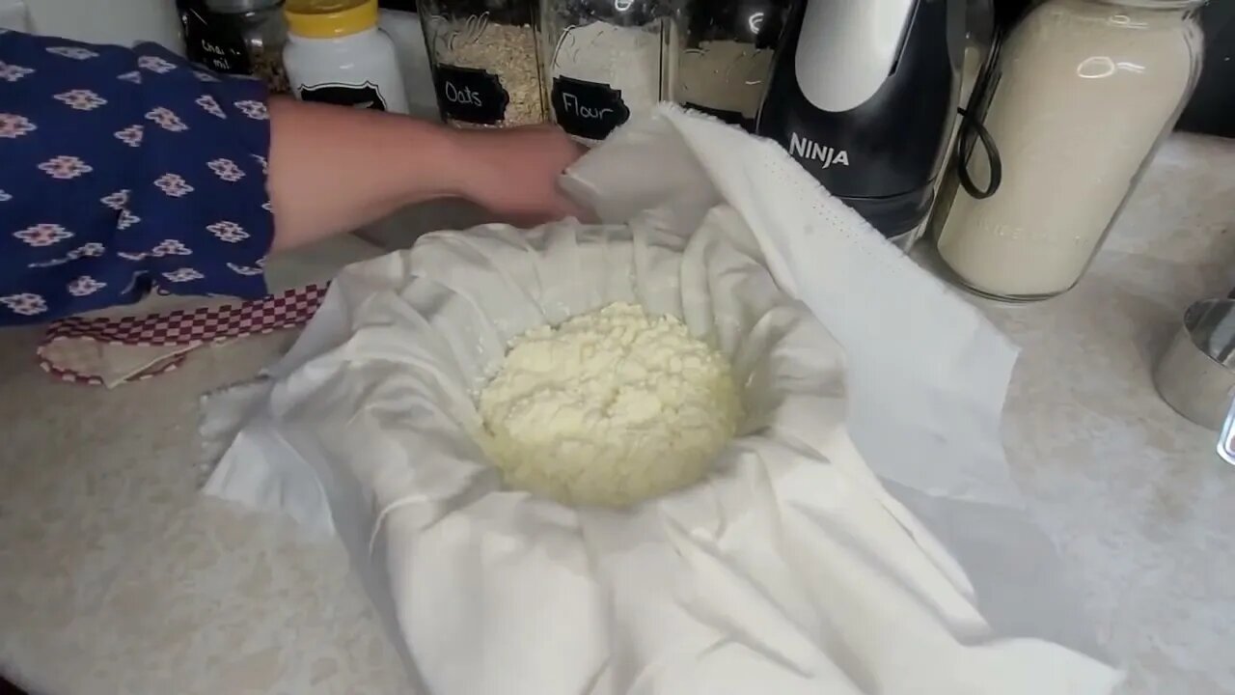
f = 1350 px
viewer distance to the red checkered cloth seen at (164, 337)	98.9 cm
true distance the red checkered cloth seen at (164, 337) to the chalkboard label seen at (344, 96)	24.9 cm
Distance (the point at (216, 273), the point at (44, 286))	11.3 cm
